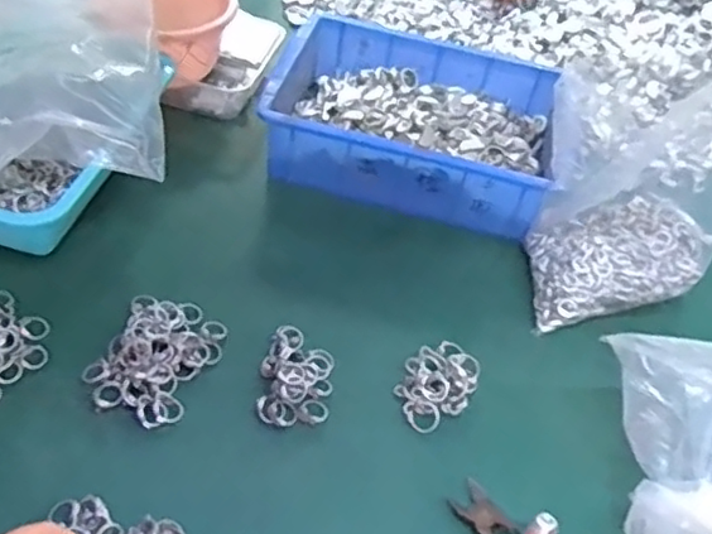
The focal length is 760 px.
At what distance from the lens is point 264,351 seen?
0.612m

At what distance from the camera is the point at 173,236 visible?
69.4cm

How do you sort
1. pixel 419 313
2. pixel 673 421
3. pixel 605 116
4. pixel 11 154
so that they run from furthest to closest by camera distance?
pixel 605 116
pixel 419 313
pixel 11 154
pixel 673 421

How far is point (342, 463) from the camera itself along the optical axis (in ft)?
1.830

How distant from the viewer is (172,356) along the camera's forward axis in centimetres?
58.5

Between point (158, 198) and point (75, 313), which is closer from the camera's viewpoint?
point (75, 313)

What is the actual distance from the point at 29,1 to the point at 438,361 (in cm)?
56.1

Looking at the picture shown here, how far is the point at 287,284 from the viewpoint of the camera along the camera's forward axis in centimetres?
66.7

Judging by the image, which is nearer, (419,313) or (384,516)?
(384,516)

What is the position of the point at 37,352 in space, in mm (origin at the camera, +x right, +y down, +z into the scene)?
(-247, 66, 585)

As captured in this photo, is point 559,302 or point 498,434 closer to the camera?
point 498,434

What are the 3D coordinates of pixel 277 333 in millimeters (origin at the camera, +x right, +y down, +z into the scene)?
(-64, 54, 614)

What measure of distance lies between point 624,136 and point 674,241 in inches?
8.01

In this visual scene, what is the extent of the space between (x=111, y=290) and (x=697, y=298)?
54.2cm

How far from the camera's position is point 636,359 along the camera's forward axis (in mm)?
551

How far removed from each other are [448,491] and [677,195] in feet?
1.411

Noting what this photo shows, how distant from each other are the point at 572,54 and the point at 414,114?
0.250m

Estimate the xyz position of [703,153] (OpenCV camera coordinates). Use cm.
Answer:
(39.1, -12.8, 85.0)

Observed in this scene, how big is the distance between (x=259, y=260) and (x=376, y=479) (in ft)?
0.753

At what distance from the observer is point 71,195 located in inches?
23.97

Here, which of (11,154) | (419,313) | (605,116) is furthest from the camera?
(605,116)

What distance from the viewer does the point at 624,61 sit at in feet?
2.853

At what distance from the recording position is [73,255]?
0.678 metres
